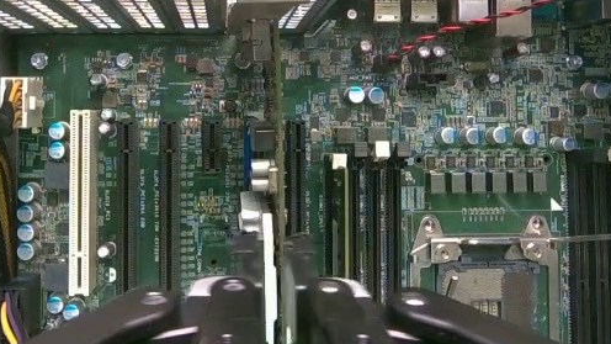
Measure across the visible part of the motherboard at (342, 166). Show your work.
True size ≈ 27.7 cm
Edges: (19, 157), (568, 173)
Apparent size = √((568 - 19)² + (173 - 157)²) = 549 px
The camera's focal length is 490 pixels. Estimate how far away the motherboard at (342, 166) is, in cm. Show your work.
Depth = focal length × true size / apparent size = 490 × 27.7 / 549 = 24.7 cm
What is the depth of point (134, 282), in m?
0.235
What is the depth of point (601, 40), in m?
0.251
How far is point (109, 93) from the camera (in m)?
0.240
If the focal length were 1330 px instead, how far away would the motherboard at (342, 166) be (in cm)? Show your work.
Depth = focal length × true size / apparent size = 1330 × 27.7 / 549 = 67.1 cm
